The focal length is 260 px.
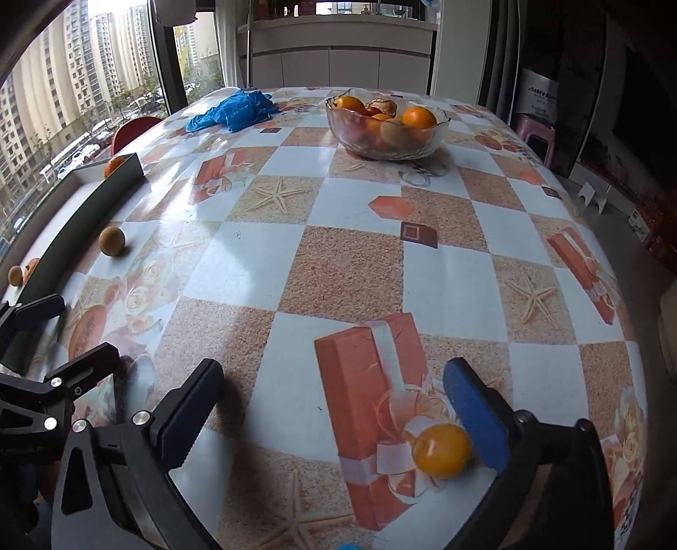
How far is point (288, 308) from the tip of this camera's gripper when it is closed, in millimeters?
36

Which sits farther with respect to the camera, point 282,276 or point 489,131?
point 489,131

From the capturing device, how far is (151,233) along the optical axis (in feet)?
0.560

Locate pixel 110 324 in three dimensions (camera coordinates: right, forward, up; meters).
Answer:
(-0.145, 0.123, -0.023)

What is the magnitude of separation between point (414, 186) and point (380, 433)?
18.4cm

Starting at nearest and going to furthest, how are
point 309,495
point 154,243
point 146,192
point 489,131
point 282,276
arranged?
1. point 309,495
2. point 282,276
3. point 154,243
4. point 146,192
5. point 489,131

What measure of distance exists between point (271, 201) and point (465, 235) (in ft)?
0.469

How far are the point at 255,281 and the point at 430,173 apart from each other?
7.23 inches

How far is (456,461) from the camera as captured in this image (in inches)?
2.92

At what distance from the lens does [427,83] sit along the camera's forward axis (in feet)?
3.468

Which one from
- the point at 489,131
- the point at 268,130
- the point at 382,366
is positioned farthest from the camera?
the point at 489,131

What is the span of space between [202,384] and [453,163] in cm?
28.4

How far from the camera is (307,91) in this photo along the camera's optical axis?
1.401 ft

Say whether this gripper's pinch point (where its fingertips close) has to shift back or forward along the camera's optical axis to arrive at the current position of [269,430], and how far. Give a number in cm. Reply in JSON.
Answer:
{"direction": "back", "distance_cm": 3.4}

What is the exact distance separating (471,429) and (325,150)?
0.842ft

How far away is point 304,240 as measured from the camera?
0.521ft

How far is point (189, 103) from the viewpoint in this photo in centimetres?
98.2

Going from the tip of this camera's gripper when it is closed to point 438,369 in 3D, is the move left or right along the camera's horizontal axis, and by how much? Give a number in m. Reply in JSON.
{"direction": "right", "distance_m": 0.048}

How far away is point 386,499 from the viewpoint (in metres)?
0.077

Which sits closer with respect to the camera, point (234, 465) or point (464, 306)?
point (234, 465)

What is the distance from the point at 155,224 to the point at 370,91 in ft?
1.649

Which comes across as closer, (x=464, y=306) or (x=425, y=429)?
(x=425, y=429)

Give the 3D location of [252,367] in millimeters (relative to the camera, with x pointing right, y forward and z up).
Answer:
(-37, 112, -36)

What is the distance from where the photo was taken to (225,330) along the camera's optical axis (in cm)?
12.4

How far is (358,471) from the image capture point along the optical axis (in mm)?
85

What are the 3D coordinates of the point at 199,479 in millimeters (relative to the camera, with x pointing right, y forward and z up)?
(-58, 79, -83)

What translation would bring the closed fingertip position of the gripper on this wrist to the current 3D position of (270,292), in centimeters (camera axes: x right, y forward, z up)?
(-3.4, 0.7, 3.5)
